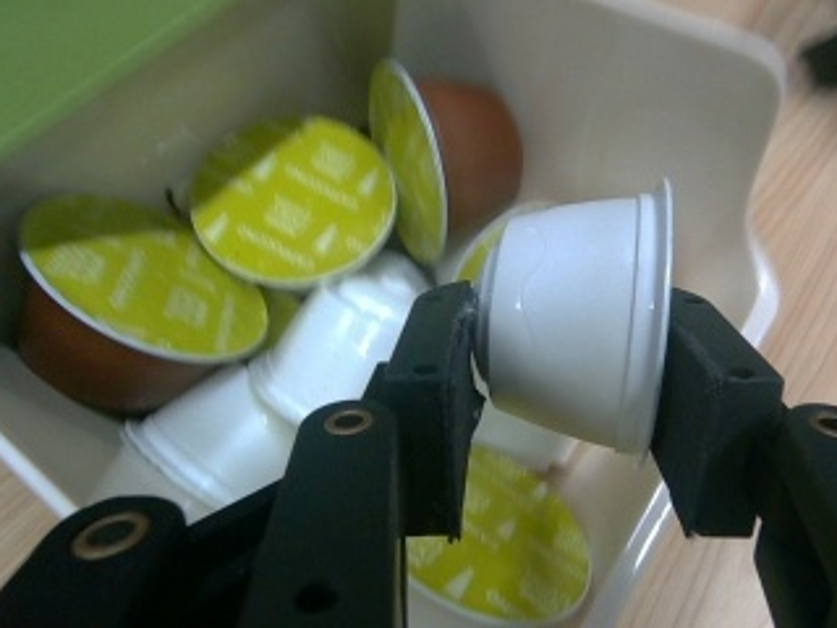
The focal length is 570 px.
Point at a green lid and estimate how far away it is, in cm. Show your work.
Location: (113, 255)
Edges: (35, 207), (250, 350)
Span in the image = sqrt((250 - 35)^2 + (350 - 207)^2) = 258 px
True span ≈ 5.4 cm
Depth = focal length * true span / span in the image = 570 * 5.4 / 258 = 11.9 cm
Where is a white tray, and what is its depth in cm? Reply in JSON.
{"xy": [642, 87], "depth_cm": 13.4}
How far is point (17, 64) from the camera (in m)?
0.105
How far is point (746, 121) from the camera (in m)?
0.127
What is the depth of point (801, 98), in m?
0.254
